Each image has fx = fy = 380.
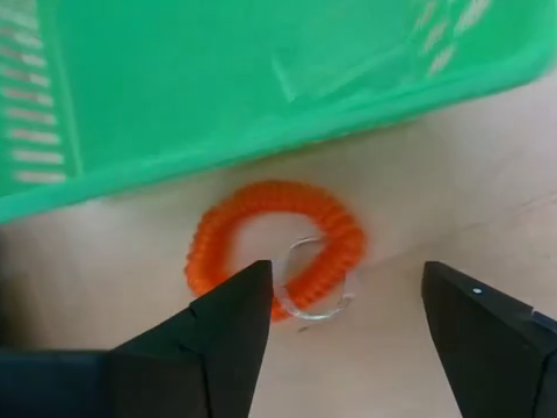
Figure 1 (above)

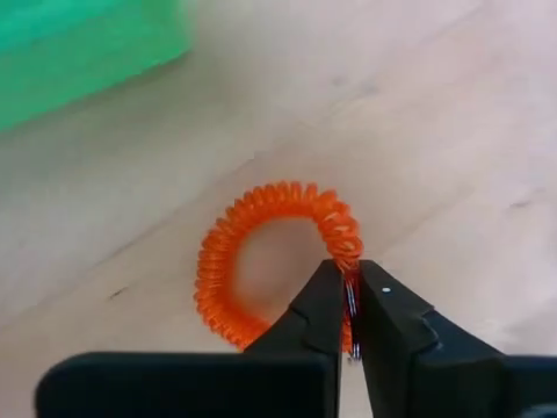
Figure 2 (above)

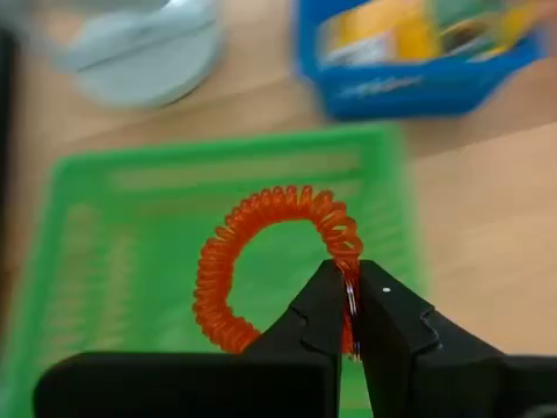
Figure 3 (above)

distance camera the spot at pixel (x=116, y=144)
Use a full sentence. The image puts the spot at pixel (x=116, y=144) at a depth of 24.7 centimetres.
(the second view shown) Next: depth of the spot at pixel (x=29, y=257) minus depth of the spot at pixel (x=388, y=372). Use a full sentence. The additional distance from the camera to the spot at pixel (x=29, y=257), beyond the spot at pixel (x=388, y=372), is 5.0 centimetres.
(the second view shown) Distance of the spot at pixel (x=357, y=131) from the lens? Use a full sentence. The z-distance from the camera to the spot at pixel (x=357, y=131) is 11.6 centimetres.
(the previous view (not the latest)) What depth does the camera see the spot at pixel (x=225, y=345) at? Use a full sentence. The estimated depth of the spot at pixel (x=225, y=345) from the camera is 12.1 centimetres.
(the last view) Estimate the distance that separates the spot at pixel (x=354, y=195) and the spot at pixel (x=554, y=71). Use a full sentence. The distance of the spot at pixel (x=354, y=195) from the spot at pixel (x=554, y=71) is about 15.4 centimetres.
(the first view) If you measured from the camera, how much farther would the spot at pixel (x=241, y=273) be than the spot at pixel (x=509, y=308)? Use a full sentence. The difference in camera distance, the spot at pixel (x=241, y=273) minus the spot at pixel (x=509, y=308), is 2.5 centimetres.
